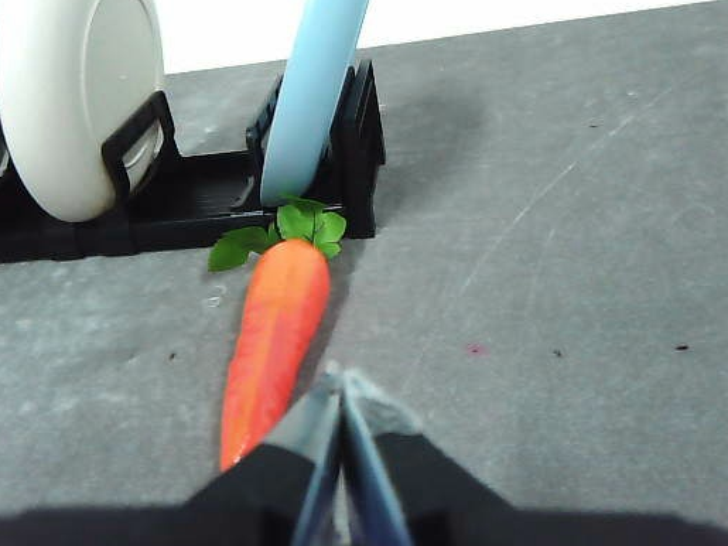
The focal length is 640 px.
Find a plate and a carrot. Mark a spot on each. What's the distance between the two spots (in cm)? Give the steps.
Plate: at (324, 50), depth ≈ 32.1 cm
Carrot: at (286, 299), depth ≈ 31.2 cm
Gap in the image plane ≈ 12.6 cm
Depth gap = 32.1 - 31.2 = 0.9 cm
Straight-line distance = √(gap in the image plane² + depth gap²) = √(12.6² + 0.9²) = 12.6 cm
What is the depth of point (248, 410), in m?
0.269
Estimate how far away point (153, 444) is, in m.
0.291
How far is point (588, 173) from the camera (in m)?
0.427
